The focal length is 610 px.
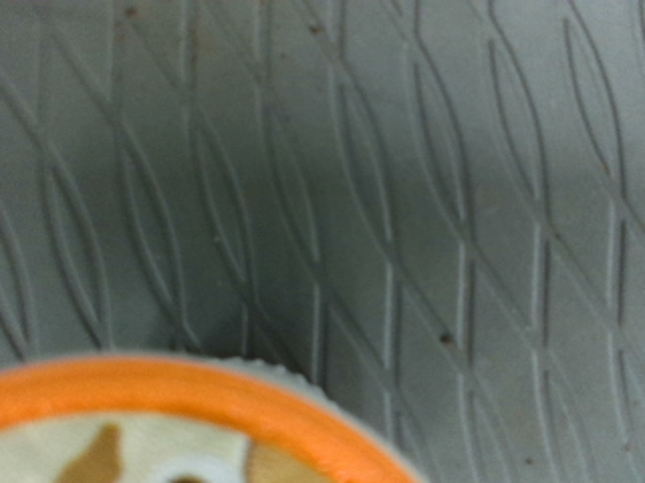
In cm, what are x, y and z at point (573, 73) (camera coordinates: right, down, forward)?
(3.1, -2.2, 8.0)

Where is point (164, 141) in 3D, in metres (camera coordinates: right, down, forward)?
(-0.022, -0.013, 0.081)

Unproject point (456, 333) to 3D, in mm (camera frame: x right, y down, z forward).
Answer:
(16, 12, 81)

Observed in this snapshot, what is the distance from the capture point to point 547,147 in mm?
81

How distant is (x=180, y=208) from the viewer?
0.266 ft

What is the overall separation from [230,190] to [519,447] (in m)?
0.05

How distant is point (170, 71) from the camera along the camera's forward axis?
0.08 metres

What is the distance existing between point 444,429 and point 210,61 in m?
0.06

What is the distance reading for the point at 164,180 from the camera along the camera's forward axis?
8.1cm

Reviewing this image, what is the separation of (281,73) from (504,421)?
0.178 feet

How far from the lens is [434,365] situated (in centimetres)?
8.1

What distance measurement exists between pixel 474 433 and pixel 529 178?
0.112ft

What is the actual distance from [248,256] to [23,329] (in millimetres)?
31

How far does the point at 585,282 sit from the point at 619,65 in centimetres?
2.8

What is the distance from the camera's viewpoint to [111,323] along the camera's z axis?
8.2 centimetres

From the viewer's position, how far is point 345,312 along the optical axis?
0.267 ft

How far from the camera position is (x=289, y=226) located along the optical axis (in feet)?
0.27

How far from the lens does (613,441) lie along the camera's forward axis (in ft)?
0.27
